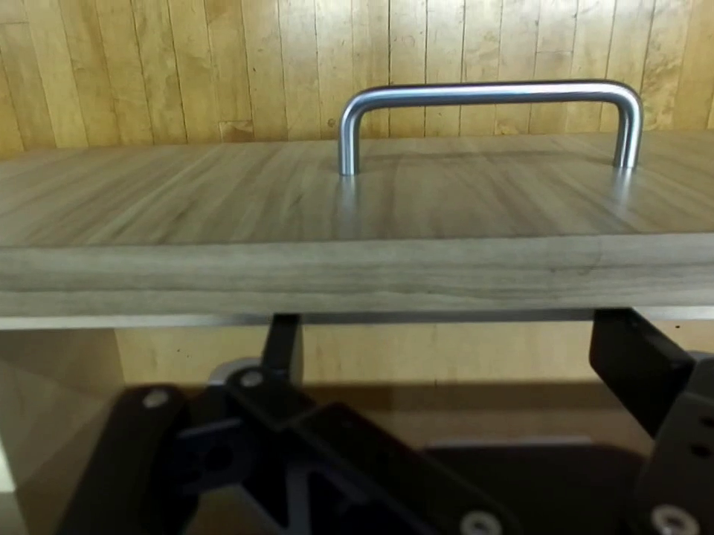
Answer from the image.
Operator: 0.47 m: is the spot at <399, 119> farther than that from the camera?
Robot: Yes.
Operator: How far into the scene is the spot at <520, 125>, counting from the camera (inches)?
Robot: 36.4 in.
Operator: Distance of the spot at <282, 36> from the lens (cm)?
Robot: 86.6 cm.
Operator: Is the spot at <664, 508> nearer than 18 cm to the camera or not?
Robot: Yes.
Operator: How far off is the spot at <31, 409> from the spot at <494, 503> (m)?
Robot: 0.184 m.
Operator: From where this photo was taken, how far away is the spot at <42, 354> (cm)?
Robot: 20.2 cm.
